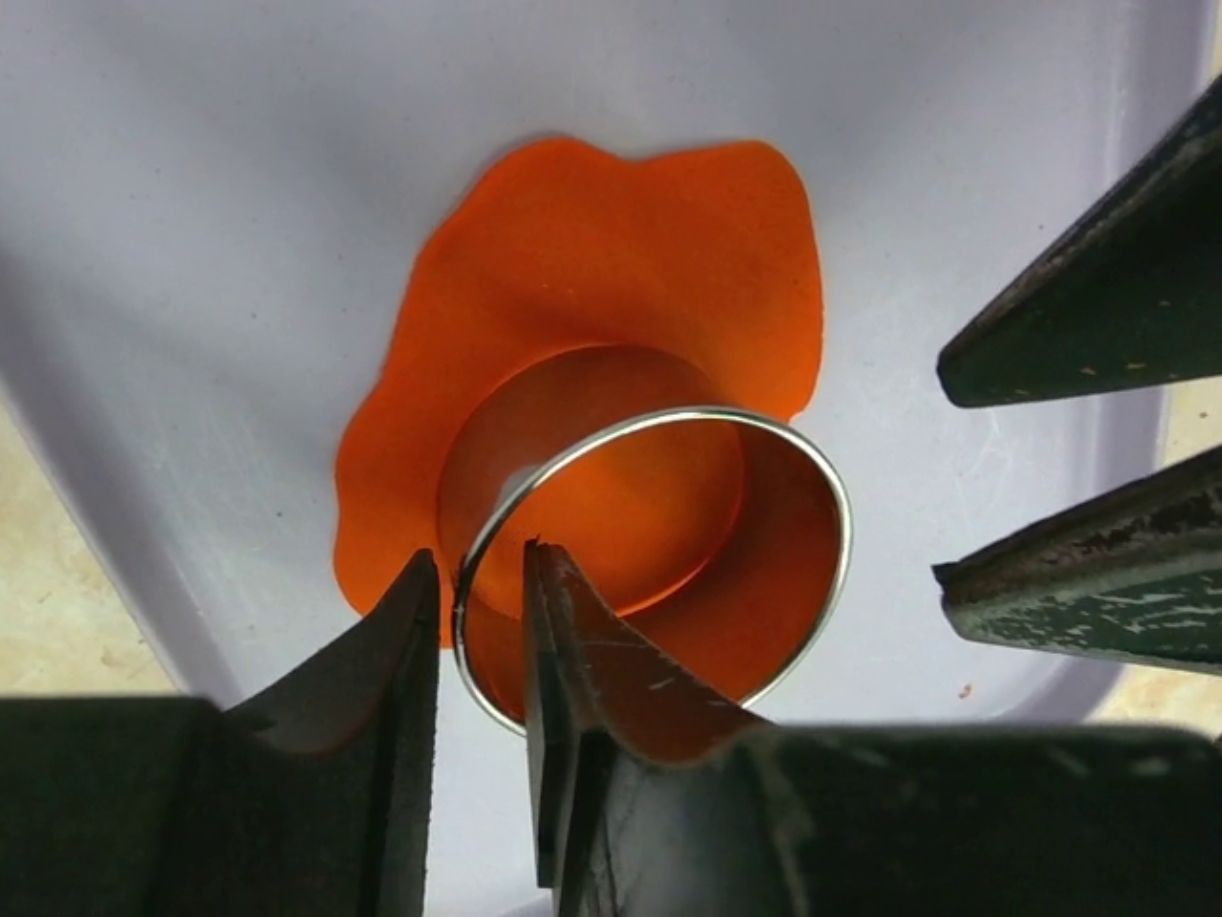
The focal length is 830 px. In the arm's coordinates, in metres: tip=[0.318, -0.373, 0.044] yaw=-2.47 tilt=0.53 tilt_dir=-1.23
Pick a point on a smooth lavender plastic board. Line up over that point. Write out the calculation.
Smooth lavender plastic board: at (172, 170)
Where the gripper would land: (470, 510)
Error right in the picture ≈ -0.050 m
Error up in the picture ≈ 0.067 m
Picture right, in the arm's axes = (cos(yaw), sin(yaw)) = (cos(-2.47), sin(-2.47)) = (-0.783, -0.622)
Picture up, in the arm's axes = (-sin(yaw), cos(yaw)) = (0.622, -0.783)
Move = error right * picture right + error up * picture up = -0.050 * (-0.783, -0.622) + 0.067 * (0.622, -0.783) = (0.081, -0.021) m
Target = tip + move = (0.318, -0.373) + (0.081, -0.021) = (0.399, -0.394) m
Distance to move = sqrt(0.081^2 + (-0.021)^2) = 0.084 m
Lined up before moving (within 0.02 m)? 0.084 >= 0.02, so no
